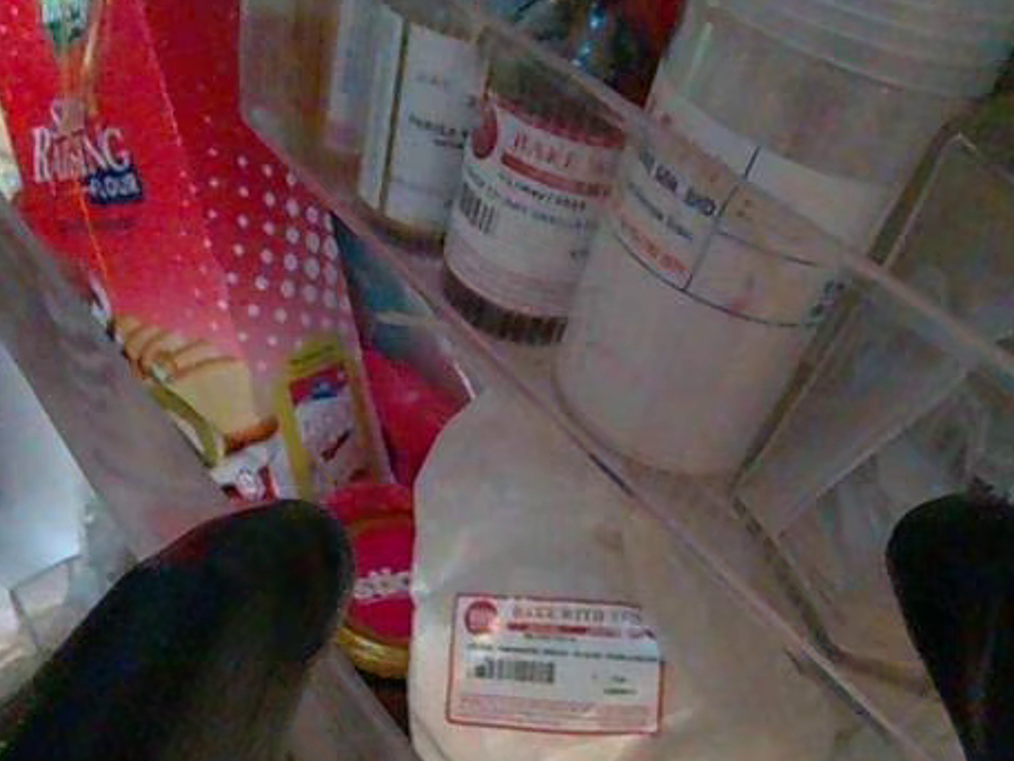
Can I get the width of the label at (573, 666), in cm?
~3.4 cm.
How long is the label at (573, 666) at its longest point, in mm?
~54 mm.
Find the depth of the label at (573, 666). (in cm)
~23.2 cm.
